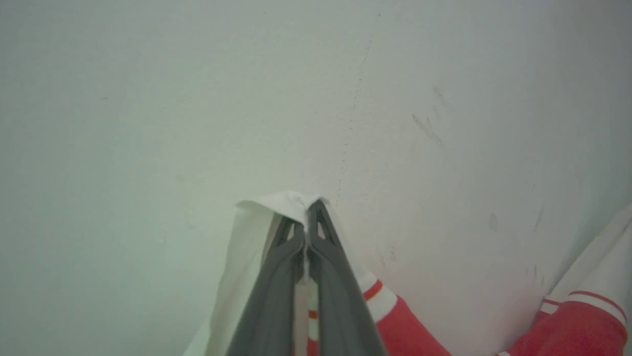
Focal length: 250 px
Prompt: Depth-wise, which is further back, the spot at pixel <420, 36> or the spot at pixel <152, 337>?
Response: the spot at pixel <420, 36>

Prompt: Tell me how far into the scene the spot at pixel <171, 162> sits, measured from the camera.
Response: about 130 mm

Prompt: What's the distance to the spot at pixel <73, 323> from the camera position?
Response: about 126 mm

Prompt: Say the depth of the spot at pixel <158, 248>.
Response: about 133 mm

Prompt: Work out how far the spot at pixel <367, 172> is from the camera's viewpoint.
Response: about 162 mm

Prompt: For this image, determine the depth of the spot at pixel <313, 63>.
Response: about 144 mm

